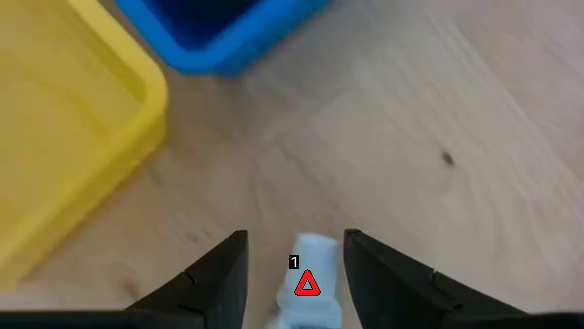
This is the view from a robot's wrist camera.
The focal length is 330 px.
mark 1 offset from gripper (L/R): right by 5 millimeters
